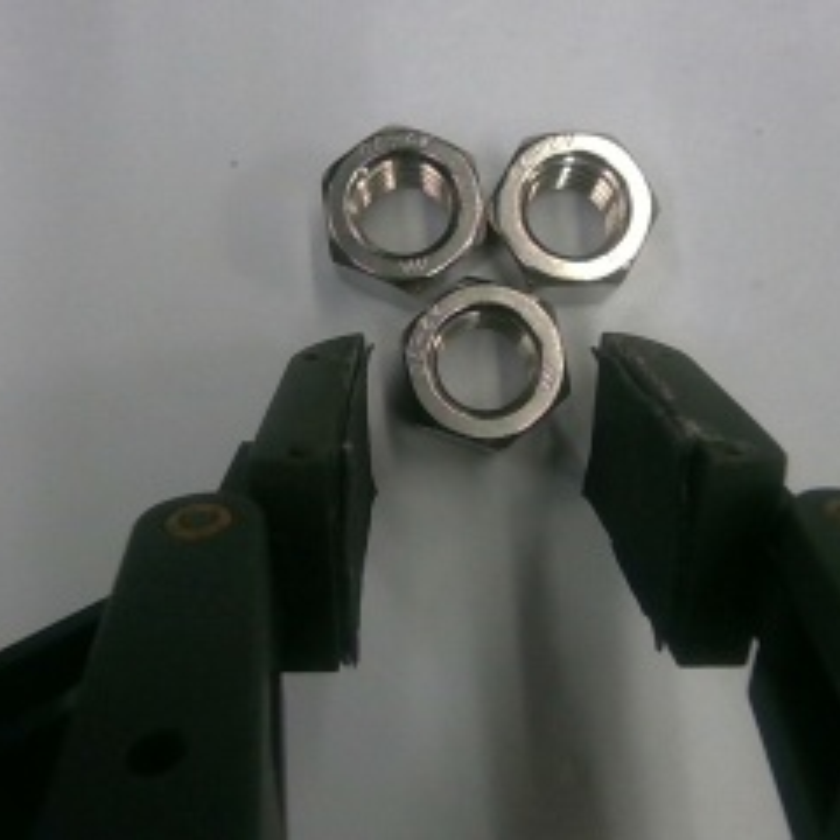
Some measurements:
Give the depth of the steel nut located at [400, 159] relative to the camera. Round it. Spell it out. Four inches
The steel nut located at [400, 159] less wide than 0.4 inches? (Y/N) N
